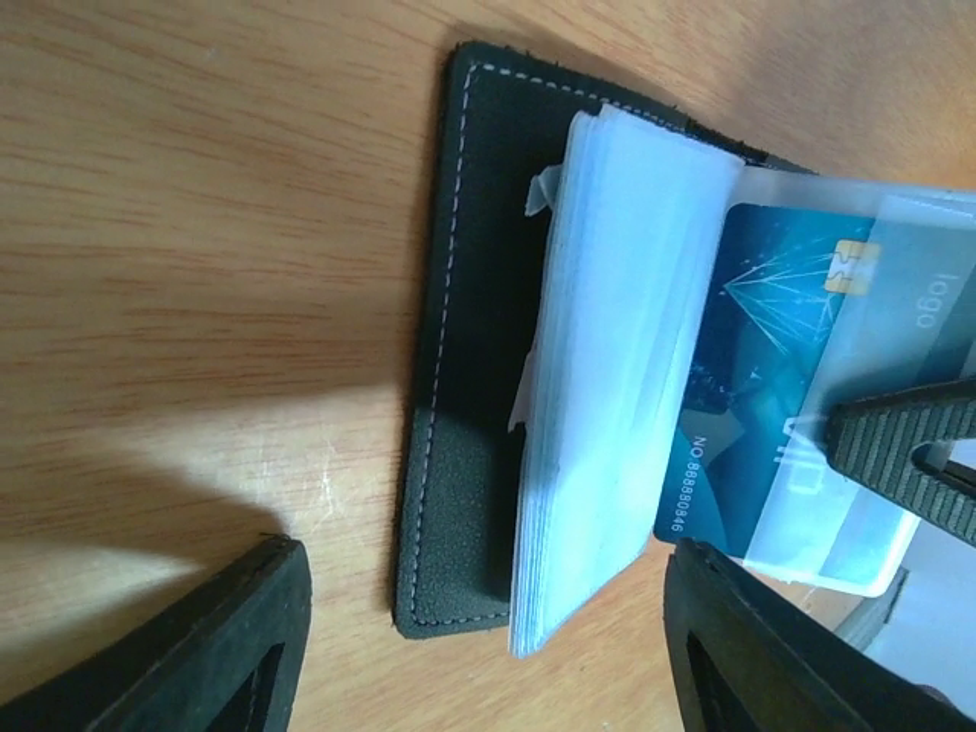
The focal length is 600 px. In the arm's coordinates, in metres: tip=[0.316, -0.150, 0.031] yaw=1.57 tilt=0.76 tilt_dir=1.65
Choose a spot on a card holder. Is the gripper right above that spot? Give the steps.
Card holder: at (510, 105)
Where the gripper would land: (408, 512)
Error right in the picture ≈ 0.022 m
Error up in the picture ≈ 0.069 m
Picture right, in the arm's axes = (cos(yaw), sin(yaw)) = (cos(1.57), sin(1.57)) = (0.001, 1.000)
Picture up, in the arm's axes = (-sin(yaw), cos(yaw)) = (-1.000, 0.001)
Move = error right * picture right + error up * picture up = 0.022 * (0.001, 1.000) + 0.069 * (-1.000, 0.001) = (-0.069, 0.022) m
New position = tip + move = (0.316, -0.150) + (-0.069, 0.022) = (0.247, -0.128) m
Distance to move = sqrt((-0.069)^2 + 0.022^2) = 0.072 m
Lined up (within 0.02 m)? 0.072 >= 0.02, so no
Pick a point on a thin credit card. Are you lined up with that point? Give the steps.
Thin credit card: at (831, 308)
Where the gripper would land: (408, 512)
Error right in the picture ≈ 0.086 m
Error up in the picture ≈ 0.030 m
Picture right, in the arm's axes = (cos(yaw), sin(yaw)) = (cos(1.57), sin(1.57)) = (0.001, 1.000)
Picture up, in the arm's axes = (-sin(yaw), cos(yaw)) = (-1.000, 0.001)
Move = error right * picture right + error up * picture up = 0.086 * (0.001, 1.000) + 0.030 * (-1.000, 0.001) = (-0.030, 0.086) m
New position = tip + move = (0.316, -0.150) + (-0.030, 0.086) = (0.286, -0.064) m
Distance to move = sqrt((-0.030)^2 + 0.086^2) = 0.091 m
Lined up (within 0.02 m)? 0.091 >= 0.02, so no
